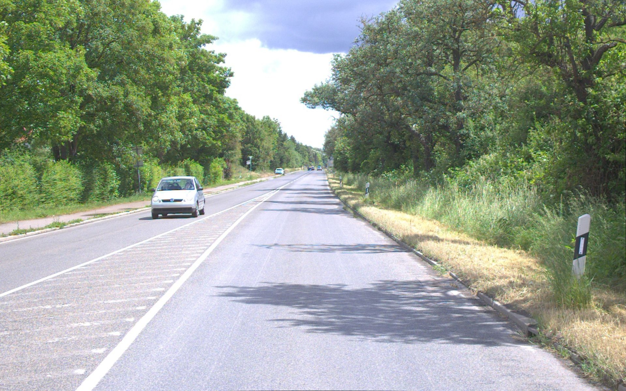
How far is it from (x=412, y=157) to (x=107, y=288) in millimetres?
62280

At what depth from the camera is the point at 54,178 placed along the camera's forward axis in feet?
153

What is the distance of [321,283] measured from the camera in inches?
616

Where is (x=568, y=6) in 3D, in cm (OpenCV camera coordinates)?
(518, -369, 2245)

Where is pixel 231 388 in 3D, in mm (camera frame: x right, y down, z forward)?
(-570, 1407, 8038)

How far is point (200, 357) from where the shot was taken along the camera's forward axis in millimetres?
9294

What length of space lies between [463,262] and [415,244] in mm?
5387

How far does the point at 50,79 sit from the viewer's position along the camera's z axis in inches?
1718

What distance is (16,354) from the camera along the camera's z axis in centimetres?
941

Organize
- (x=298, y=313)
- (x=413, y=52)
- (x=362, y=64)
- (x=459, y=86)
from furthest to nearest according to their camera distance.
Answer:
1. (x=362, y=64)
2. (x=413, y=52)
3. (x=459, y=86)
4. (x=298, y=313)

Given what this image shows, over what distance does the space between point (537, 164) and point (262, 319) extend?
20184mm

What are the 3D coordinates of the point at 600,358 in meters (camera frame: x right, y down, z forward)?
(2.20, 1.26, 8.49)

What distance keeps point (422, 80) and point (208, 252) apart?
77.2 feet

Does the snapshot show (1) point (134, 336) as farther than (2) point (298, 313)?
No

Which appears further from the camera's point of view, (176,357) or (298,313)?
(298,313)

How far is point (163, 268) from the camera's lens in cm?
1787

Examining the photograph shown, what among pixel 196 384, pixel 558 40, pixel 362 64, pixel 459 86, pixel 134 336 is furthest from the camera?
pixel 362 64

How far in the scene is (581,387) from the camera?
832 centimetres

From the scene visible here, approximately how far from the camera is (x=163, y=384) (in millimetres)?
8169

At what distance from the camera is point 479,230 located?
2668cm

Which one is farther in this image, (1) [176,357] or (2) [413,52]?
(2) [413,52]

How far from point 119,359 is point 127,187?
53.0m

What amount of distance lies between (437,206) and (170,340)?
93.3 feet
